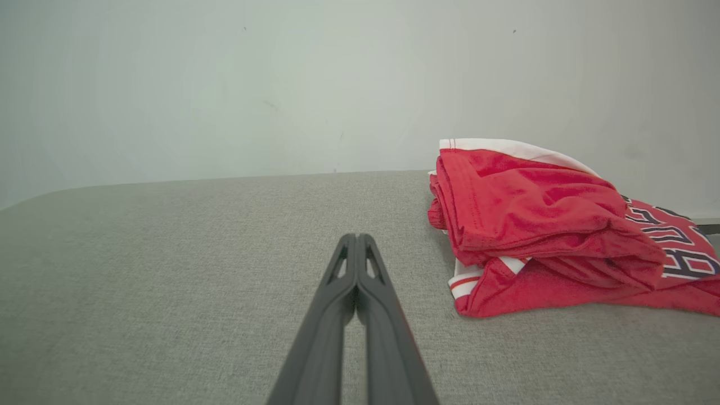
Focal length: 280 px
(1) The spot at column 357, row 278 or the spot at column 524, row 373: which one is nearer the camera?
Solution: The spot at column 357, row 278.
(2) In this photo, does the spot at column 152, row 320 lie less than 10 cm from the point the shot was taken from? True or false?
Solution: False.
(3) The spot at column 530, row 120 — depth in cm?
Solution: Approx. 62.6 cm.
